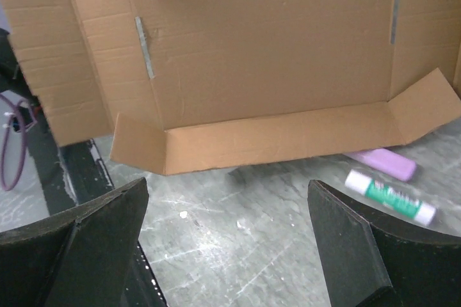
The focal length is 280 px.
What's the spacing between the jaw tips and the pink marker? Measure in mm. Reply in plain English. Roughly 203 mm.
